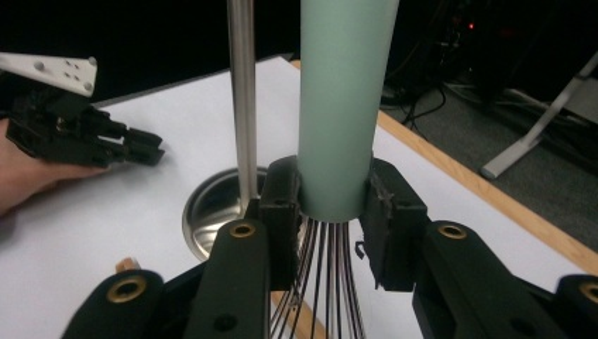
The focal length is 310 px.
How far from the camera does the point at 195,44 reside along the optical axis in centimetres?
131.0

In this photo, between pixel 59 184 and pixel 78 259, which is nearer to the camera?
pixel 78 259

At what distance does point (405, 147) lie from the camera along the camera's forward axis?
0.46 meters

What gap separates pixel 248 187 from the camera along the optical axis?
1.012 ft

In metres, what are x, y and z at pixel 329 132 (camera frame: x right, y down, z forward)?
(0.008, -0.010, 0.083)

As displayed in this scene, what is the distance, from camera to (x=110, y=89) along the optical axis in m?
1.16

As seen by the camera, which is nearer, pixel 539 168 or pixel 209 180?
pixel 209 180

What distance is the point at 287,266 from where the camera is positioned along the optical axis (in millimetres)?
79

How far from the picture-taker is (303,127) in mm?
88

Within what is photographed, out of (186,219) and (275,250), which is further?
(186,219)

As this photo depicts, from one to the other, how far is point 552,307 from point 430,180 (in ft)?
1.24

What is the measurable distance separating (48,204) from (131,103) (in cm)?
19.6

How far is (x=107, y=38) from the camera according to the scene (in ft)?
3.47

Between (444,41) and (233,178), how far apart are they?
1.58 meters

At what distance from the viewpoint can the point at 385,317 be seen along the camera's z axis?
28.6cm

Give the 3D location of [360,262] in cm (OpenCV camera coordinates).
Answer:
(6.5, 9.8, 32.3)

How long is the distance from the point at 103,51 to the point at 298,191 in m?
1.27
